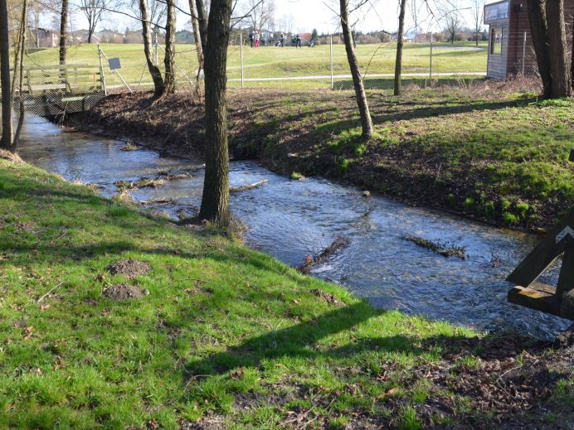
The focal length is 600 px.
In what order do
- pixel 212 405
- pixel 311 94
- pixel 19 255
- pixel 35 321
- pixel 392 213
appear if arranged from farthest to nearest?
1. pixel 311 94
2. pixel 392 213
3. pixel 19 255
4. pixel 35 321
5. pixel 212 405

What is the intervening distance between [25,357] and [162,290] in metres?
1.73

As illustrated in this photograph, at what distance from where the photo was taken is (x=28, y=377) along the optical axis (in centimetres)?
465

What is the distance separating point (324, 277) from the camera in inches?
342

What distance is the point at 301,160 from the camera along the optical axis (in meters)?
16.4

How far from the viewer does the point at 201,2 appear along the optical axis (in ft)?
36.7

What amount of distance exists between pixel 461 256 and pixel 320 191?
16.9 ft

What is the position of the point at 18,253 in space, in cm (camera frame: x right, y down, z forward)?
(-306, 44, 696)

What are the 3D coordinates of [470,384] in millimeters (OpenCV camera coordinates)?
(1543, 1428, 5035)

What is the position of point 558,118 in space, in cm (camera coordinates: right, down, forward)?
(701, -251, 1543)

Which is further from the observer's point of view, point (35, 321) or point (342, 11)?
point (342, 11)

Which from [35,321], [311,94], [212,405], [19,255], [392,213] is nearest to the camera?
[212,405]

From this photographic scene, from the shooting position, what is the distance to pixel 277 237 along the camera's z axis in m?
10.6

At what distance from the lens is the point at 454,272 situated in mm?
8866

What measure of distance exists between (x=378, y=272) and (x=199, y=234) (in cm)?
276

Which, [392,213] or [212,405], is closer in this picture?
[212,405]

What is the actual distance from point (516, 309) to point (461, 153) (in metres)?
6.89

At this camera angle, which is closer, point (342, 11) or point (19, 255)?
point (19, 255)

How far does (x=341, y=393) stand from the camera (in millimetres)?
4866

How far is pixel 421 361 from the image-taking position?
218 inches

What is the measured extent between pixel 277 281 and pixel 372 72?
35.8 meters

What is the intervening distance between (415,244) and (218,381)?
6006mm

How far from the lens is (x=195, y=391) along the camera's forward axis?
15.6 ft
